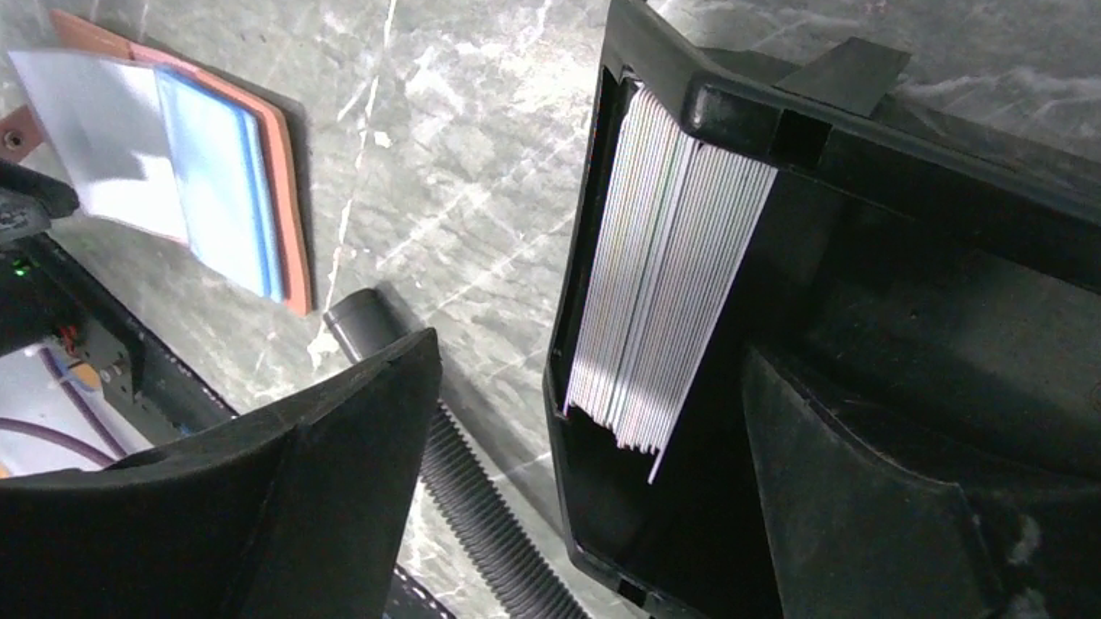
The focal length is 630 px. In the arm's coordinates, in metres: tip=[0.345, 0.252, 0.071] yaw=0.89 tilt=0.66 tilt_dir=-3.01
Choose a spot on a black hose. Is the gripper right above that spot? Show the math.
Black hose: pixel (507, 574)
Where the gripper would land: (586, 347)
Gap right in the picture ≈ -0.057 m
Gap up in the picture ≈ -0.140 m
Picture right, in the arm's axes = (cos(yaw), sin(yaw)) = (cos(0.89), sin(0.89)) = (0.629, 0.777)
Picture up, in the arm's axes = (-sin(yaw), cos(yaw)) = (-0.777, 0.629)
Move = gap right * picture right + gap up * picture up = -0.057 * (0.629, 0.777) + (-0.140) * (-0.777, 0.629) = (0.073, -0.132) m
New position = tip + move = (0.345, 0.252) + (0.073, -0.132) = (0.418, 0.120) m
Distance to move = sqrt(0.073^2 + (-0.132)^2) = 0.151 m
Lined up (within 0.02 m)? 0.151 >= 0.02, so no
